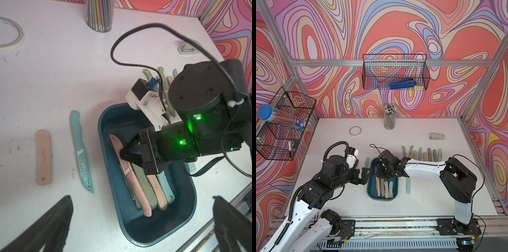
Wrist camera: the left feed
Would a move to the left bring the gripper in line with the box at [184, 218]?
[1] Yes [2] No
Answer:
2
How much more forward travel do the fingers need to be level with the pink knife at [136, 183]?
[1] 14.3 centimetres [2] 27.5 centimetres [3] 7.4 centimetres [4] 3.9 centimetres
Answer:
1
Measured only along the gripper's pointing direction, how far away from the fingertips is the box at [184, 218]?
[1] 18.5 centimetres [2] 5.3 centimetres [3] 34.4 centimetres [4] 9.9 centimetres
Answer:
4
